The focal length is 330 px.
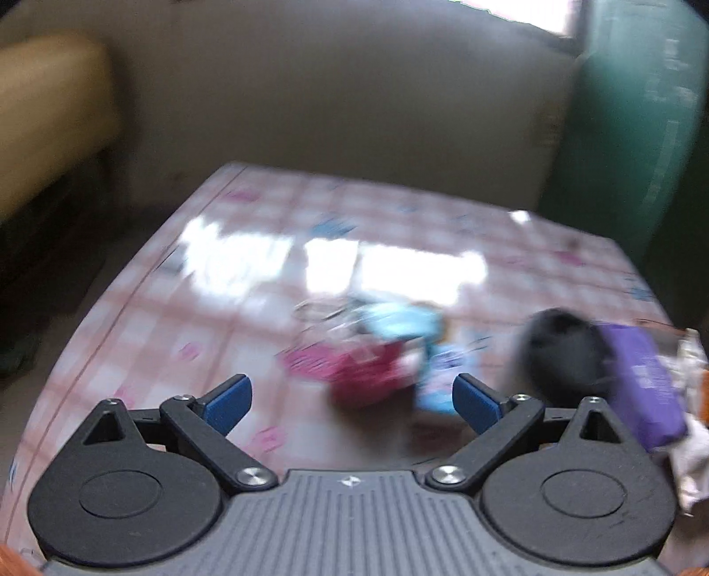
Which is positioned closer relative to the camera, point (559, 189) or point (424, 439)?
point (424, 439)

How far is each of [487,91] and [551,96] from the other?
26.9 cm

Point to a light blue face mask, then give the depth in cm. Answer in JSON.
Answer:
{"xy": [399, 321], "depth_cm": 26.3}

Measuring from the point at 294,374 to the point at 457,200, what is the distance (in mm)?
459

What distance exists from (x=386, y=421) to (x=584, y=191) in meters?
1.081

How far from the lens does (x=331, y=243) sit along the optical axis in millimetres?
428

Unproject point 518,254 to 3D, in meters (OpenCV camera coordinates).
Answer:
(0.256, -0.075, 0.475)

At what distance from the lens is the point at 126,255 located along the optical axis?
38.72 inches

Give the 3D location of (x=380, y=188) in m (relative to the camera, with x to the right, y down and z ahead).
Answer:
(0.046, -0.205, 0.573)

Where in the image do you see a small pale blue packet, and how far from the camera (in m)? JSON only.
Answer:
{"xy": [437, 381], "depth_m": 0.260}

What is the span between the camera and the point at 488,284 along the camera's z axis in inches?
16.06

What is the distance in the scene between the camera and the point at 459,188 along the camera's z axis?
1.143 m

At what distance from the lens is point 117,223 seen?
100.2cm

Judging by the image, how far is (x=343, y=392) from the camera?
0.256 m

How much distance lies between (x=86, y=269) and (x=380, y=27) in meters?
1.274

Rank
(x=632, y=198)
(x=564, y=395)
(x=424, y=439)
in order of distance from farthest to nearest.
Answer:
1. (x=632, y=198)
2. (x=424, y=439)
3. (x=564, y=395)

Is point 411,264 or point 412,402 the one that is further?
point 411,264

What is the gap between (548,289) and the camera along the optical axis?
421 millimetres

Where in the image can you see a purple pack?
[643, 381]

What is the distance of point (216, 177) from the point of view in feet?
1.744
